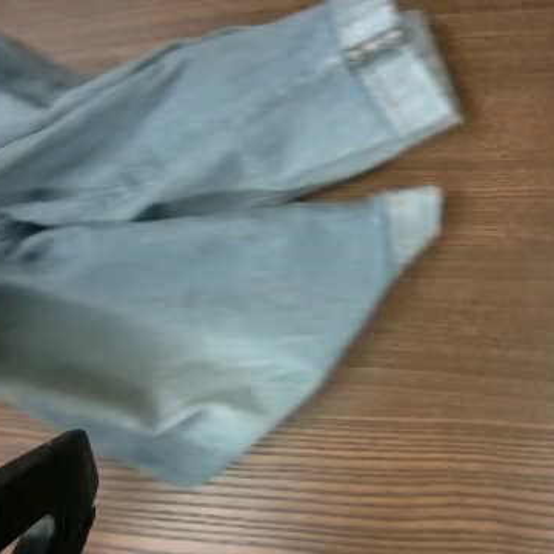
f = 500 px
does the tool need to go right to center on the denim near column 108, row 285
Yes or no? no
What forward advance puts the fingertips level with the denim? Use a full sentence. Only counting the approach direction, the denim is forward of the fingertip plane by 25.8 centimeters.
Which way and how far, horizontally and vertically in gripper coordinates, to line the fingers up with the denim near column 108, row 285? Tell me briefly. Go 17.6 centimeters left and 8.8 centimeters down.
